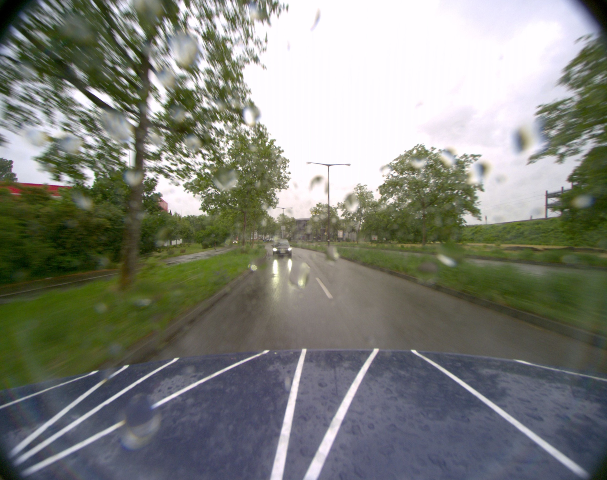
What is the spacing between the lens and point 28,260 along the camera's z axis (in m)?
8.46

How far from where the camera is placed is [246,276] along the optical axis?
9643 millimetres

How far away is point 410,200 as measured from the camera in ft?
80.0

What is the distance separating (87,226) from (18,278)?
3010 millimetres

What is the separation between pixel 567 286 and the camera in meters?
3.83

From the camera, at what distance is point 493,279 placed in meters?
4.67

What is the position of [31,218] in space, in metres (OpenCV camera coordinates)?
(-11.25, -1.00, 8.78)

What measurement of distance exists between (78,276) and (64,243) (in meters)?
1.64

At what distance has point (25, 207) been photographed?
10.1 m

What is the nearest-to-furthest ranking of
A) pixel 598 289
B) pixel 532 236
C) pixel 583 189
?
pixel 598 289
pixel 583 189
pixel 532 236

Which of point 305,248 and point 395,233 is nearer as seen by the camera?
point 305,248

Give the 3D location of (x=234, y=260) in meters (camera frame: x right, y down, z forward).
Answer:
(-4.51, 1.20, 13.76)

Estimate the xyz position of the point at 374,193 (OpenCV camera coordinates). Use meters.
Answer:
(12.22, -8.66, 37.57)

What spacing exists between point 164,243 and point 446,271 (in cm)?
2043

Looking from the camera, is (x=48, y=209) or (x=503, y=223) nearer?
(x=48, y=209)

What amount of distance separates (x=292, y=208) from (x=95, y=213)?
47.9 meters

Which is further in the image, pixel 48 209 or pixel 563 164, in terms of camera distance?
pixel 563 164

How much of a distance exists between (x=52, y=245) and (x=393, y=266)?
48.5 ft

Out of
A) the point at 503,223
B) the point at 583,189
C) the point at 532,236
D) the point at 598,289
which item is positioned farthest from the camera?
the point at 503,223

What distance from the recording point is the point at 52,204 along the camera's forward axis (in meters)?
9.99

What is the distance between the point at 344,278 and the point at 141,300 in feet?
22.1

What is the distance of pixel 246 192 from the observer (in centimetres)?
1732

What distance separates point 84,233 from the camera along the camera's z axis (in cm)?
1028
